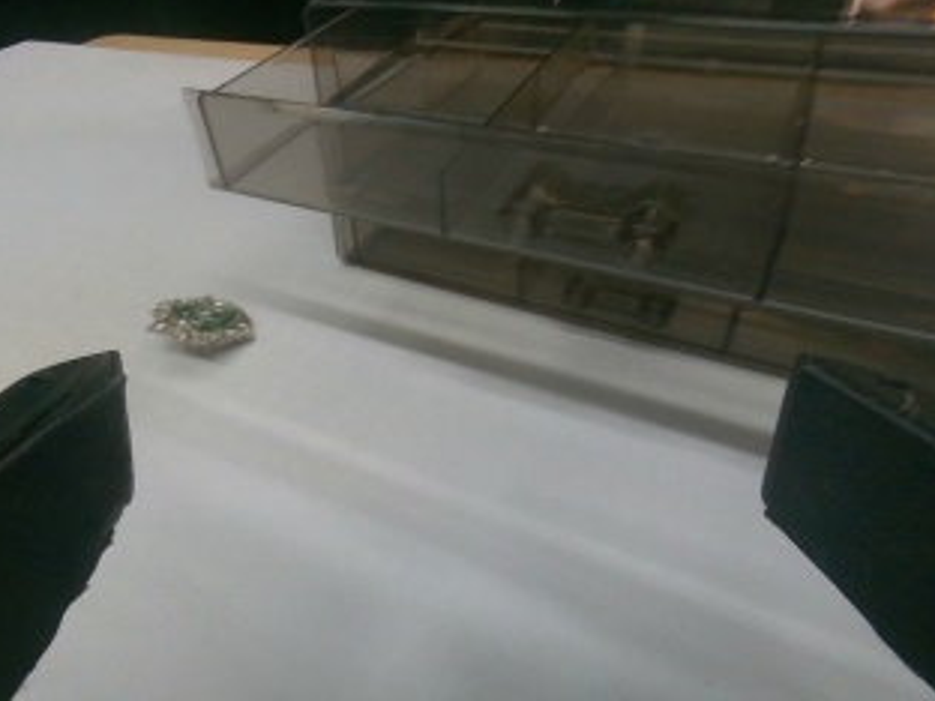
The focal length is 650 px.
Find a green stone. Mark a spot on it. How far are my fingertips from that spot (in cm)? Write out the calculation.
Where the fingertips would meet: pixel (431, 379), depth ≈ 11.2 cm
Green stone: pixel (202, 325), depth ≈ 24.5 cm
Ahead = object depth - fingertip depth = 24.5 - 11.2 = 13.3 cm
Right of the fingertips ≈ -7.5 cm
Down from the fingertips ≈ -1.2 cm
Total distance = sqrt(ahead^2 + right^2 + down^2) = sqrt(13.3^2 + (-7.5)^2 + (-1.2)^2) = 15.3 cm
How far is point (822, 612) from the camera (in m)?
0.15
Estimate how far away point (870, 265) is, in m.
0.12
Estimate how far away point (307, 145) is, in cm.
16.8
